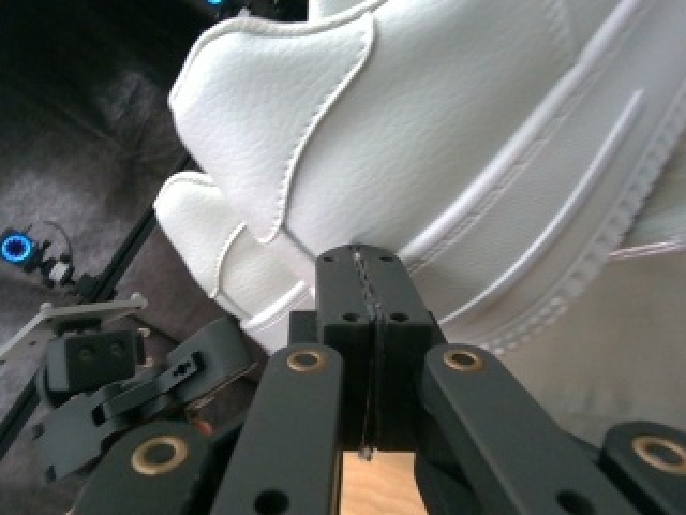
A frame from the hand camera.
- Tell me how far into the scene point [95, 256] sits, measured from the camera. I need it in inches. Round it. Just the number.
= 46
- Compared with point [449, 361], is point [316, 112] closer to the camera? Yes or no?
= No
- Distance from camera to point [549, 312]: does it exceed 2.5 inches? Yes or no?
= Yes
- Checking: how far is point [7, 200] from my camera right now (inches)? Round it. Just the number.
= 43
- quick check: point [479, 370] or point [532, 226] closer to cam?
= point [479, 370]
